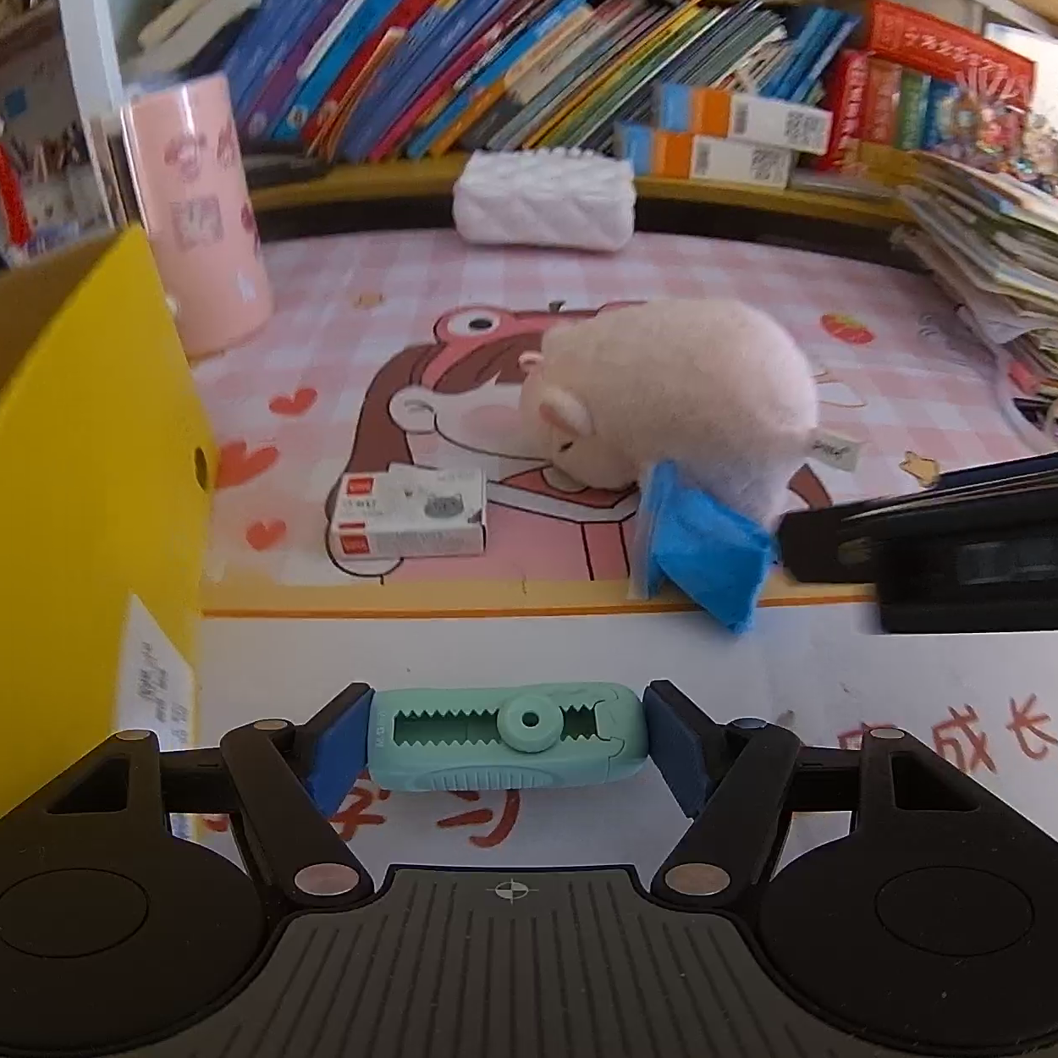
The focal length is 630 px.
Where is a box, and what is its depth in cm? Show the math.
Pixel: (406, 509)
Edges: (333, 514), (485, 510)
Size in the image = sqrt((485 - 333)^2 + (514 - 510)^2) = 152 px
True size: about 5.4 cm
Depth = focal length * true size / size in the image = 630 * 5.4 / 152 = 22.4 cm
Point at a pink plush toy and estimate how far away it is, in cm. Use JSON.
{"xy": [707, 387], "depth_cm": 19.0}
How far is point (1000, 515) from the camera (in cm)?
8.2
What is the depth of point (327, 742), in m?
0.106
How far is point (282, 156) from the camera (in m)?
0.454
